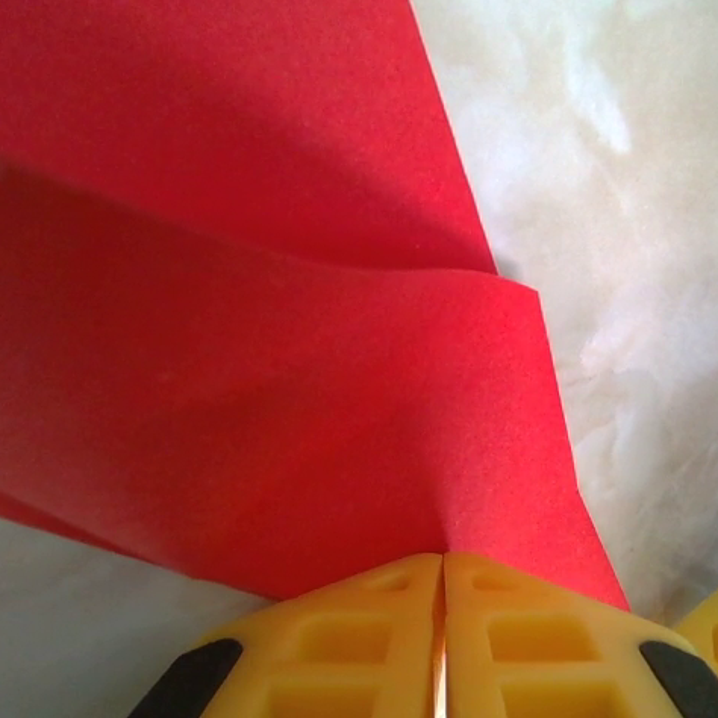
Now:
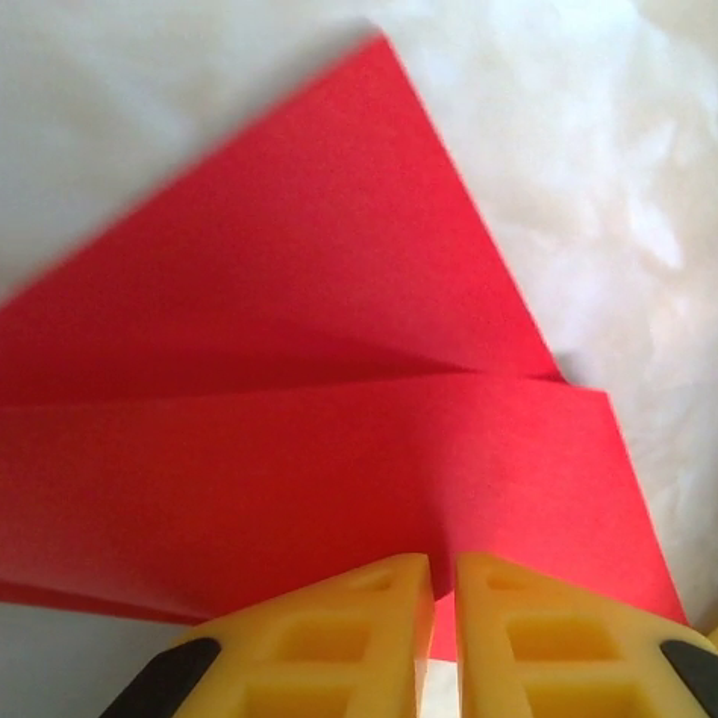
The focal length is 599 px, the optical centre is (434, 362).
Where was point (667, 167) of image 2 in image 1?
[615, 17]
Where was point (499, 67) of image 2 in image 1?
out of view
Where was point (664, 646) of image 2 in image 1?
on the gripper
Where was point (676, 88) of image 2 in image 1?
out of view
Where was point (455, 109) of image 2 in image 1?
out of view
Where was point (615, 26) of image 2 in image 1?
out of view
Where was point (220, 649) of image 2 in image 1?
on the gripper
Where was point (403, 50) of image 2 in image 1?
out of view
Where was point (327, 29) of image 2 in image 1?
out of view
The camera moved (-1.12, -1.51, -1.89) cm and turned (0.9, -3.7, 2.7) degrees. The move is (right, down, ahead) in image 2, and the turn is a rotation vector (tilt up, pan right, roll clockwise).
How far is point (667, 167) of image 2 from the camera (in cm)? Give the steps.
Same point in image 1: (615, 17)
Lens distortion: small
Corrected for the turn = (615, 17) rotated by (-0.9, 3.7, -2.7) degrees = (640, 13)
Disparity in y = 13 - 167 = -154 px
Pixels from centre = 13 - 362 = -349 px
Depth = (focal length * move down - pixels from centre * move ahead) / disparity = (599 * (-1.51) - (-349) * (-1.89)) / (-154) = (-904.49 - 659.61) / (-154) = -1564.1 / (-154) = 10.2 cm
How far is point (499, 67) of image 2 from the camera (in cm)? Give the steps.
Same point in image 1: out of view, so can't triangulate
Estimated depth: about 7.7 cm
